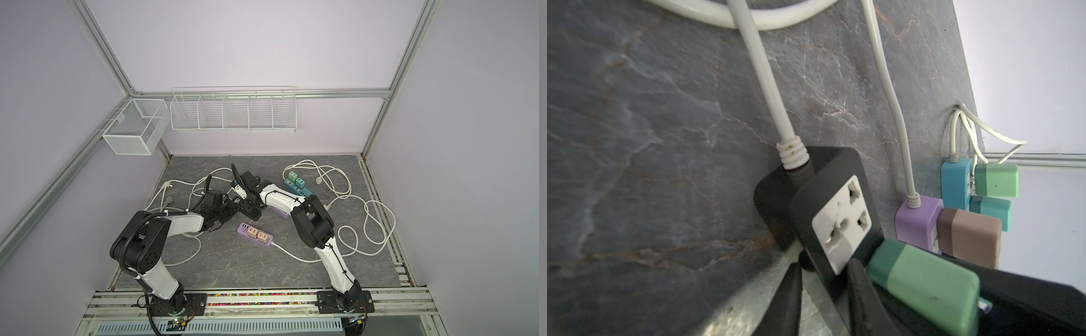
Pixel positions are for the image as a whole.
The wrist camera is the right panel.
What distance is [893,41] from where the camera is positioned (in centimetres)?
17.4

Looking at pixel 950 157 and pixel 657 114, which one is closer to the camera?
pixel 657 114

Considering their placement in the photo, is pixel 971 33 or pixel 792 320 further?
pixel 971 33

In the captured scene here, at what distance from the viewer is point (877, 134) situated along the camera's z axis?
164 mm

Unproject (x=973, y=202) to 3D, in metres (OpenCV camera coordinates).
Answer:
(0.239, 0.055, 0.295)

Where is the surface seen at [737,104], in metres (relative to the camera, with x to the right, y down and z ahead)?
(-0.037, -0.025, 0.085)

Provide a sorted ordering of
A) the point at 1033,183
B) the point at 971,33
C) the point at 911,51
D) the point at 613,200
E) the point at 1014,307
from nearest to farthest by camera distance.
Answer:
the point at 613,200 < the point at 1014,307 < the point at 911,51 < the point at 971,33 < the point at 1033,183

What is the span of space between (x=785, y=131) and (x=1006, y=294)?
0.12 metres

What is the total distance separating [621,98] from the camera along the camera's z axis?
6.1 cm

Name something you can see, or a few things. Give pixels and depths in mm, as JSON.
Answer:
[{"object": "green plug", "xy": [923, 288], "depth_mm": 86}, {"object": "black socket strip", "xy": [827, 174], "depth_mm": 84}]

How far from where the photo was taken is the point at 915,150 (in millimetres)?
221

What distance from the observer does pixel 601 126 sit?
5.9 cm

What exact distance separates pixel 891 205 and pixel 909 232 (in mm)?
31

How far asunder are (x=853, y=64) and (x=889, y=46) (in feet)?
0.19

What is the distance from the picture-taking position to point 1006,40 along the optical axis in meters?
0.33

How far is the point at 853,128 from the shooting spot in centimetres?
14.2

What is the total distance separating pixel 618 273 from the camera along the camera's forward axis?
63 mm

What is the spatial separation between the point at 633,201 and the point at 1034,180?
885 mm
